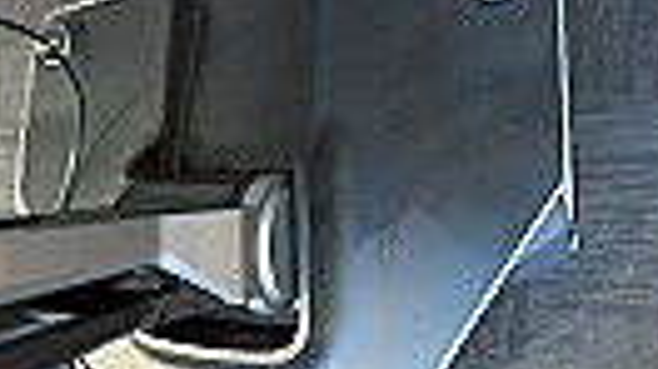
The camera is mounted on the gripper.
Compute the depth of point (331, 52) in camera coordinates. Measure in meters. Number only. 0.443
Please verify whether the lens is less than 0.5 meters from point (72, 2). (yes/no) No.
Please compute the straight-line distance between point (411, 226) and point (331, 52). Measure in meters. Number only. 0.194
